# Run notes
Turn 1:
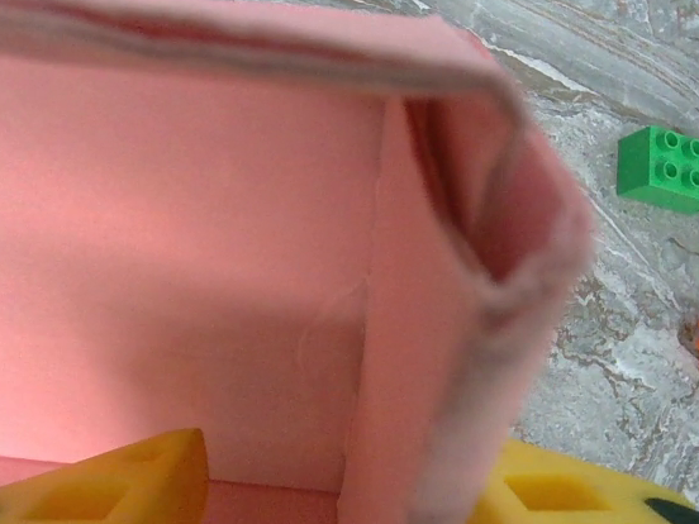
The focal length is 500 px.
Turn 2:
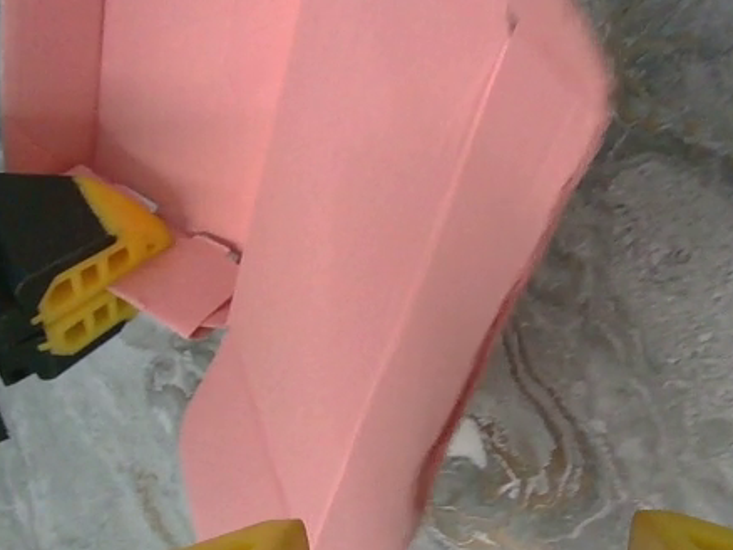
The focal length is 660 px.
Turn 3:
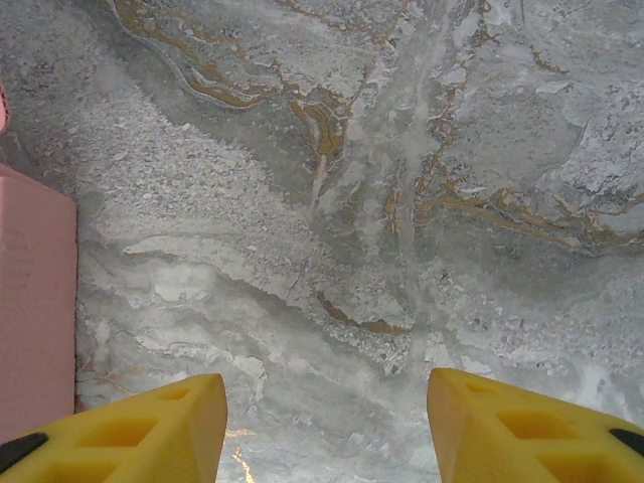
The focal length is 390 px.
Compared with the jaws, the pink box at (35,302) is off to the left.
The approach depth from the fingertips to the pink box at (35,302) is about four centimetres.
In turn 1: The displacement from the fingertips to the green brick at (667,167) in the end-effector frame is eighteen centimetres to the right, one centimetre up and seventeen centimetres forward.
